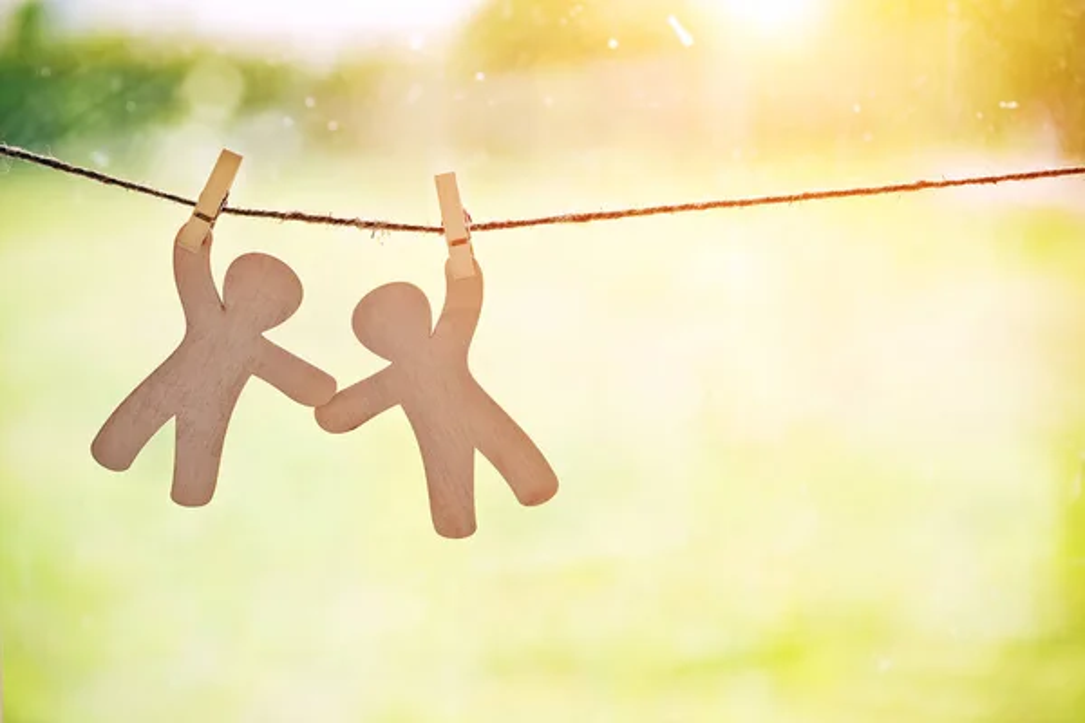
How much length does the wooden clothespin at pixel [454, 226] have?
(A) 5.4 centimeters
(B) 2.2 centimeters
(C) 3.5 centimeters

(C)

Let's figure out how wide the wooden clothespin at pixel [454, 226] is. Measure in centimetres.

0.7 centimeters

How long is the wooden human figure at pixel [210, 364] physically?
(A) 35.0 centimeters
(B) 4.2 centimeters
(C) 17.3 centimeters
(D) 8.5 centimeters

(D)

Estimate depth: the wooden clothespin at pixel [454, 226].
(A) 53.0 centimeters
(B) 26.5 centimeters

(A)

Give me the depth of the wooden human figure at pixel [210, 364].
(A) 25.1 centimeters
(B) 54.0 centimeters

(B)

